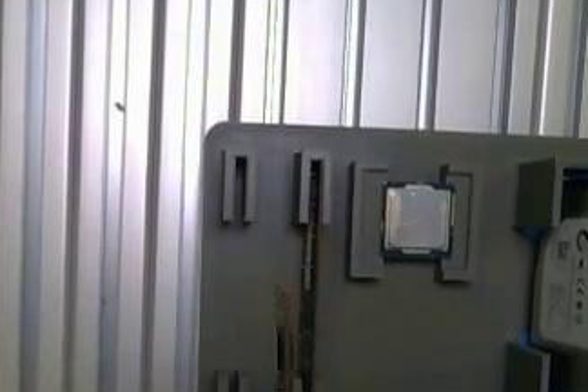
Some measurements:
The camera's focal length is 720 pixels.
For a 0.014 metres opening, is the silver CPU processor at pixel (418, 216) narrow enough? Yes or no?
no
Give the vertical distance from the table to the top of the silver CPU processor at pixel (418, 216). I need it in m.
It reaches 0.020 metres.
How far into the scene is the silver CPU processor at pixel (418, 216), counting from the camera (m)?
Roughly 0.352 metres.
